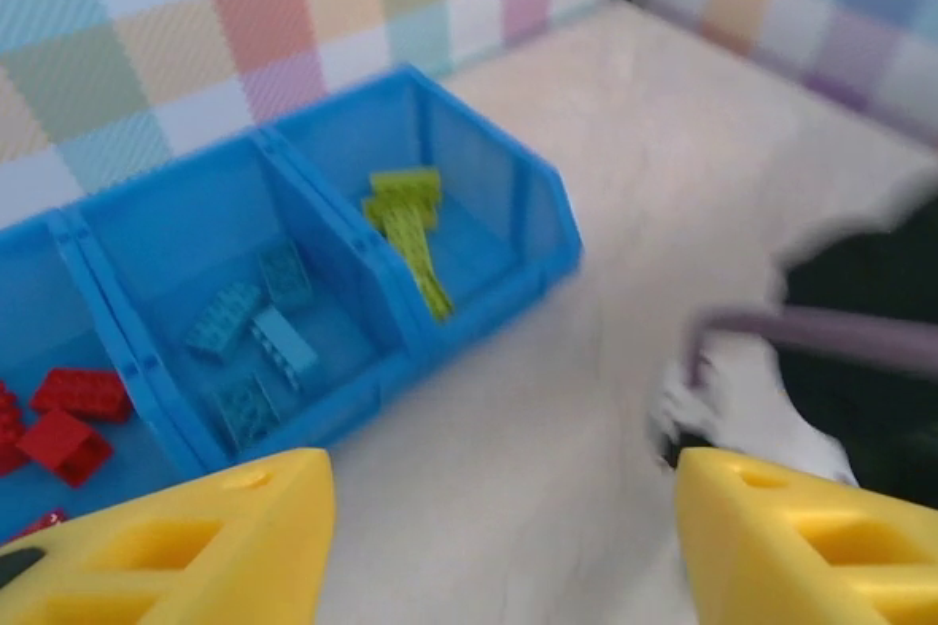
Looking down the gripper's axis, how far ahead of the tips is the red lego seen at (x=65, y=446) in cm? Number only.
23.7
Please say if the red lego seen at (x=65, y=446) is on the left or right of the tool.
left
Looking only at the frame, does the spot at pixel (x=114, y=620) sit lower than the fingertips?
yes
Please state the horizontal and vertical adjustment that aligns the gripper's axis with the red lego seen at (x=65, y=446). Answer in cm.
28.3 to the left and 22.2 down
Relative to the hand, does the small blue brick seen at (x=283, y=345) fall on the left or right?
left
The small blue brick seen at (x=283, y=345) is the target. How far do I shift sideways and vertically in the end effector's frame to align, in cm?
15.9 to the left and 19.5 down
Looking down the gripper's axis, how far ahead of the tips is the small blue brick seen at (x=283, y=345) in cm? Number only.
31.2
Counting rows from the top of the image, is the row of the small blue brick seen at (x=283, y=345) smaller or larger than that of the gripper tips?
smaller
